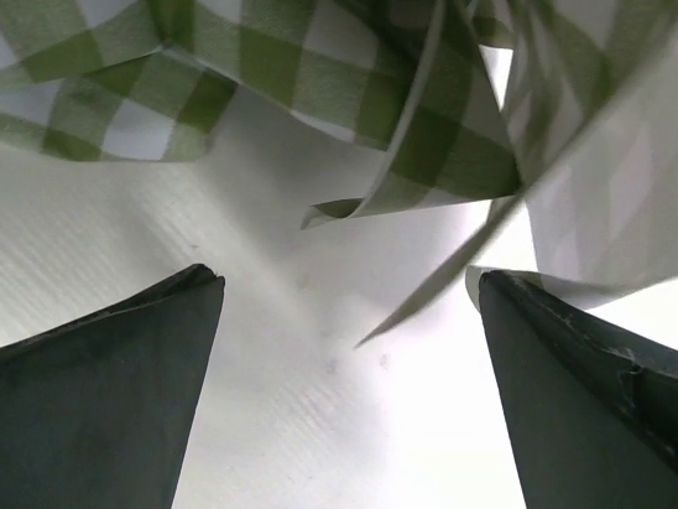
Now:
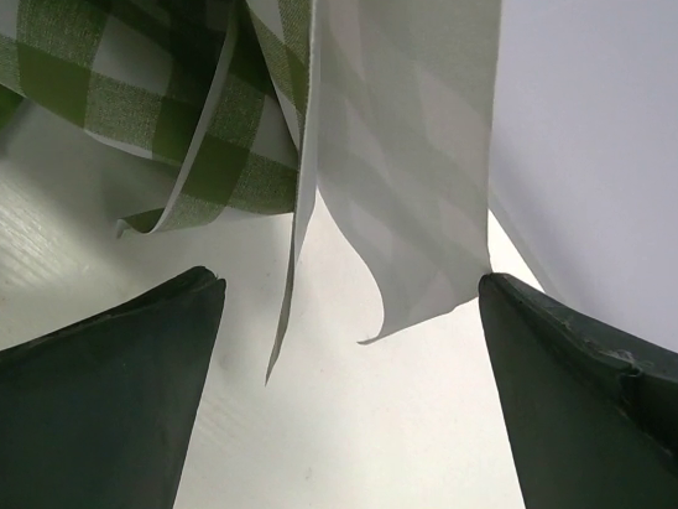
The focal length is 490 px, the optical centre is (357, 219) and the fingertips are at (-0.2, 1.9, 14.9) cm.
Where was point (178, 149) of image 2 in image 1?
[382, 127]
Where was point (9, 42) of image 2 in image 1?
[232, 27]
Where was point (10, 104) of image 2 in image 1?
[222, 99]
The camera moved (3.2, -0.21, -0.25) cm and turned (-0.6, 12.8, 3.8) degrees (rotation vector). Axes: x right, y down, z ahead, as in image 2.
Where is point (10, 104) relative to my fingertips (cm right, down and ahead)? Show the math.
Same point in image 1: (222, 99)
Lens distortion: small
Without the rotation = (222, 99) rotated by (0.6, -12.8, -3.8) degrees = (85, 96)
Disparity in x = 85 - 10 = 75 px
Pixels from centre = 85 - 357 = -272 px
Depth = (focal length * move right - pixels from centre * move ahead) / disparity = (490 * 3.2 - (-272) * (-0.25)) / 75 = (1568 - 68) / 75 = 1500 / 75 = 20.0 cm
Right of the camera ~ -14.4 cm
Down from the camera ~ -4.8 cm
Offset = (right, down, depth) - fingertips = (-14.4, -4.8, 20.0) - (-0.2, 1.9, 14.9) = (-14.2, -6.7, 5.1) cm
Would the fingertips close on that exact spot? no
